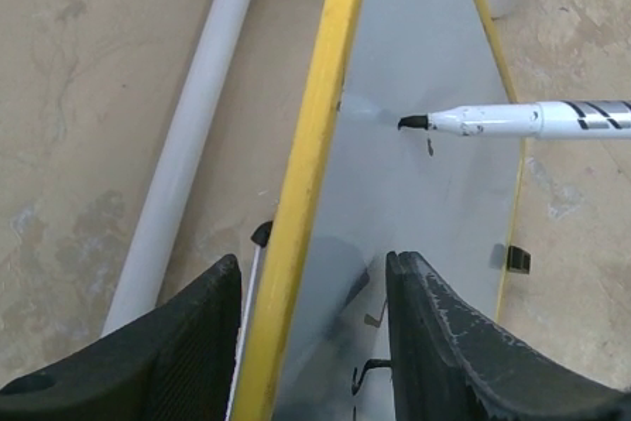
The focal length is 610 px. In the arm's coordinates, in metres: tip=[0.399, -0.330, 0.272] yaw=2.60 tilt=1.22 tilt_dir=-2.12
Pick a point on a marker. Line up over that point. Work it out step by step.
Marker: pixel (610, 119)
Going straight down, the gripper lands at: (323, 263)
Offset right in the picture ≈ 0.073 m
Offset up in the picture ≈ 0.036 m
Picture right, in the arm's axes = (cos(yaw), sin(yaw)) = (cos(2.60), sin(2.60)) = (-0.857, 0.516)
Picture up, in the arm's axes = (-sin(yaw), cos(yaw)) = (-0.516, -0.857)
Move = offset right · picture right + offset up · picture up = 0.073 · (-0.857, 0.516) + 0.036 · (-0.516, -0.857) = (-0.081, 0.007) m
New position = tip + move = (0.399, -0.330) + (-0.081, 0.007) = (0.318, -0.323) m
Distance to move = √((-0.081)² + 0.007²) = 0.081 m
Lined up already (within 0.02 m)? 0.081 ≥ 0.02, so no
